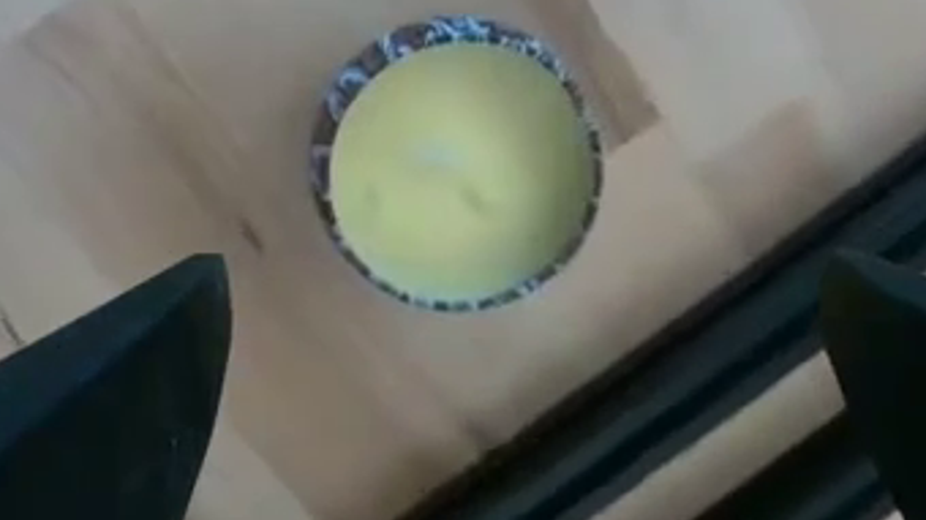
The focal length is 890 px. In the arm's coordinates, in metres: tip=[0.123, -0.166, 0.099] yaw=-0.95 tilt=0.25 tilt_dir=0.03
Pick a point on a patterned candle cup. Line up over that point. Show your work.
Patterned candle cup: at (453, 137)
Spot straight below the gripper: (462, 186)
Gap right in the picture ≈ -0.002 m
Gap up in the picture ≈ 0.010 m
Picture right, in the arm's axes = (cos(yaw), sin(yaw)) = (cos(-0.95), sin(-0.95)) = (0.582, -0.813)
Picture up, in the arm's axes = (-sin(yaw), cos(yaw)) = (0.813, 0.582)
Move = gap right × picture right + gap up × picture up = -0.002 × (0.582, -0.813) + 0.010 × (0.813, 0.582) = (0.007, 0.007) m
Target = tip + move = (0.123, -0.166) + (0.007, 0.007) = (0.130, -0.159) m
Length of the move = √(0.007² + 0.007²) = 0.010 m
Lined up before the move (within 0.02 m)? 0.010 < 0.02, so yes
